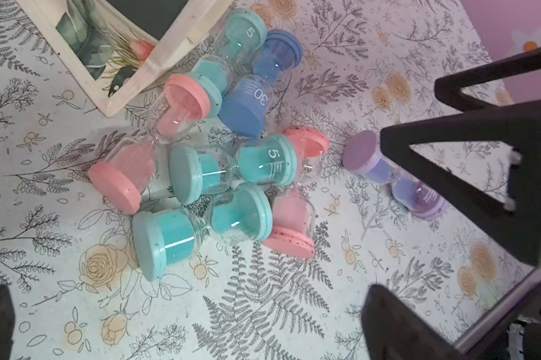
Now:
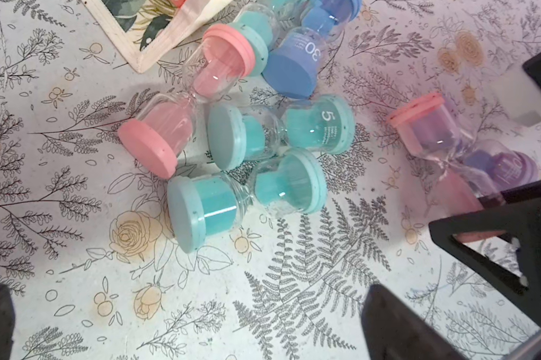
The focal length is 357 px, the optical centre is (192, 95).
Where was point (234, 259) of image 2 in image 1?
[193, 285]
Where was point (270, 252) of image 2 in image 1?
[226, 277]
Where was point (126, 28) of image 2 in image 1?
[96, 76]
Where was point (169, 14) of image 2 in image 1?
[134, 65]
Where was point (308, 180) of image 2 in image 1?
[257, 211]
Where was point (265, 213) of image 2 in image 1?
[221, 241]
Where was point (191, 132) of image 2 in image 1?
[154, 170]
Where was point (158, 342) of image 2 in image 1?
out of view
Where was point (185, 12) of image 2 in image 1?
[149, 65]
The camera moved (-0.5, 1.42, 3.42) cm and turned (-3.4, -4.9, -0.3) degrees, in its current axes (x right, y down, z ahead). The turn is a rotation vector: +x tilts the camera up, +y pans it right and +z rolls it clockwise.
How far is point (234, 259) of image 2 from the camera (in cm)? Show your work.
In image 1: (193, 285)
Lens distortion: small, but non-square pixels can throw off triangulation
Estimated depth ≈ 24.4 cm
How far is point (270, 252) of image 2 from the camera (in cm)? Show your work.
In image 1: (226, 277)
Lens distortion: small, but non-square pixels can throw off triangulation
Estimated depth ≈ 25.4 cm
